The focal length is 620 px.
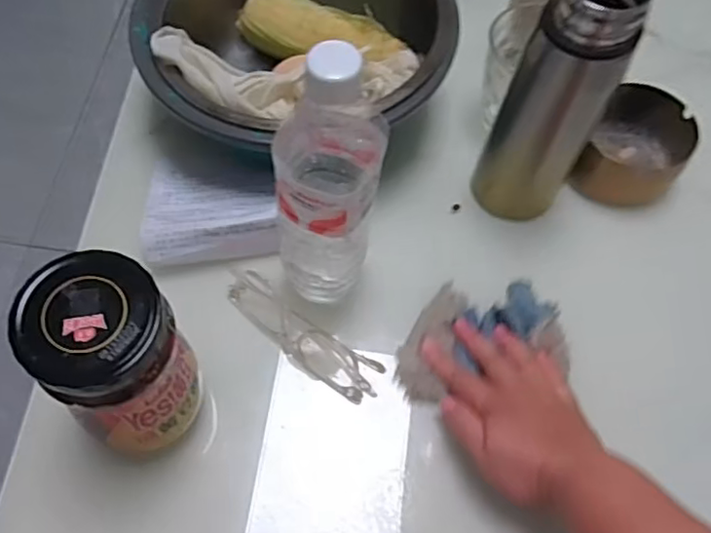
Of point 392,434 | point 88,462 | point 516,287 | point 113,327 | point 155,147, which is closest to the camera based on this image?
point 113,327

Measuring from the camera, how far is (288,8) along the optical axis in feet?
1.945

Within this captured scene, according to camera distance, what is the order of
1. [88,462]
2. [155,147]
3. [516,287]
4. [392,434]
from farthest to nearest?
1. [155,147]
2. [516,287]
3. [392,434]
4. [88,462]

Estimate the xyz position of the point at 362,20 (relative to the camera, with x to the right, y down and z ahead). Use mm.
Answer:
(3, -219, 586)

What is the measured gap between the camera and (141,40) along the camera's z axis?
0.522 meters

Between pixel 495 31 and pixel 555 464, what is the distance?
0.361m

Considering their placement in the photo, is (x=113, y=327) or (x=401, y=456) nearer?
(x=113, y=327)

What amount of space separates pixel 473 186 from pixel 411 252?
0.278 ft

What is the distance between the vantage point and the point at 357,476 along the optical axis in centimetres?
44.3

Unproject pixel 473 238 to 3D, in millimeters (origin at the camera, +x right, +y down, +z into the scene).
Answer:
(99, -22, 555)

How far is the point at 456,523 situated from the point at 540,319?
16.9 centimetres

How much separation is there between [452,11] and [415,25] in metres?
0.039

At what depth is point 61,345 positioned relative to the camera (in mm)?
317

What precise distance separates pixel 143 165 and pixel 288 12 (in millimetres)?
195

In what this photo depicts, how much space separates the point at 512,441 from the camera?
0.407m

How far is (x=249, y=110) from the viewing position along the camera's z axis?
0.491 meters

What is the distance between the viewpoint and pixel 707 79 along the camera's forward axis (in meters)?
0.638

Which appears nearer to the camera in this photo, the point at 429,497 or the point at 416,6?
the point at 429,497

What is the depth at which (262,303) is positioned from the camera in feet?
1.656

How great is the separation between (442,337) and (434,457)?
93mm

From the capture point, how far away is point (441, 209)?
0.564m

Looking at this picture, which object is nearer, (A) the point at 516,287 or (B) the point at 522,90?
(B) the point at 522,90

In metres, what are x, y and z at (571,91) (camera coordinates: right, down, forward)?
(0.145, -0.119, 0.461)
